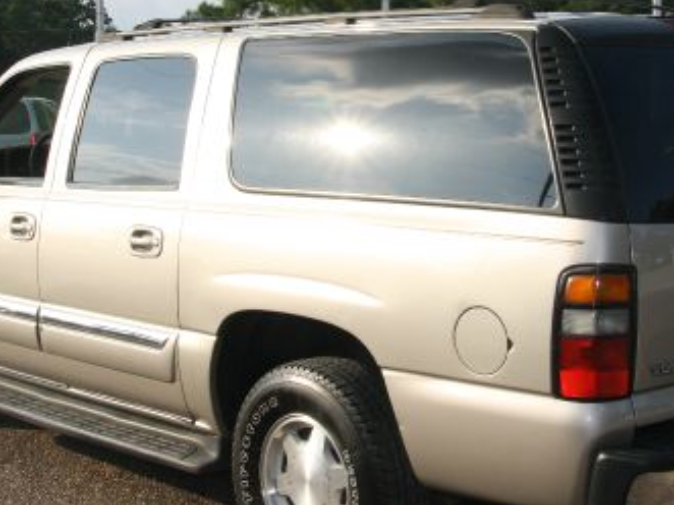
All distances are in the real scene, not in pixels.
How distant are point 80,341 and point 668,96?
2451 mm

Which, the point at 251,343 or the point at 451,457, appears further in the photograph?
the point at 251,343

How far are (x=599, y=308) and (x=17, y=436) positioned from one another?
3485 mm

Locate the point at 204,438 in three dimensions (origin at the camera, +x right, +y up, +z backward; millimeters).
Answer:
(-478, -672, -4312)

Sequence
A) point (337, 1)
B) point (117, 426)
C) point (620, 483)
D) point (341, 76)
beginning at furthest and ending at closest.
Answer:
point (337, 1)
point (117, 426)
point (341, 76)
point (620, 483)

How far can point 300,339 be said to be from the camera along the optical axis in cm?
414

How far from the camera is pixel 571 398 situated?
3.18 m

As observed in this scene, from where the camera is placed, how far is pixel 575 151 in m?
3.24

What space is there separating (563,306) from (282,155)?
1.25m

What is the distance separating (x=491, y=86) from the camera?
11.4 ft

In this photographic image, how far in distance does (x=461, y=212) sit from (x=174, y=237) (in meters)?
1.25

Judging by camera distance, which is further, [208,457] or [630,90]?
[208,457]

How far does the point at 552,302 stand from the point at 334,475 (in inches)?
40.5

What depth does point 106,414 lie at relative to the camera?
4726 millimetres

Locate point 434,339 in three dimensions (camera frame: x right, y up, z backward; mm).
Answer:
(283, -249, -3418)

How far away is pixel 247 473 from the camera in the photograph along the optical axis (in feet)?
13.2

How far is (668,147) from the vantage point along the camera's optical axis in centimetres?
338

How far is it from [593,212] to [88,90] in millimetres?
2540

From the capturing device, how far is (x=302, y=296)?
12.3 feet

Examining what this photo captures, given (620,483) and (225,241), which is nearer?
(620,483)

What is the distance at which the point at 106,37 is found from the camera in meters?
5.13

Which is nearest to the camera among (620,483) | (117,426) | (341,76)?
(620,483)

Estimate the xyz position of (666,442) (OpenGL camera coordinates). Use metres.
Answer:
(0.91, -0.53, -3.28)
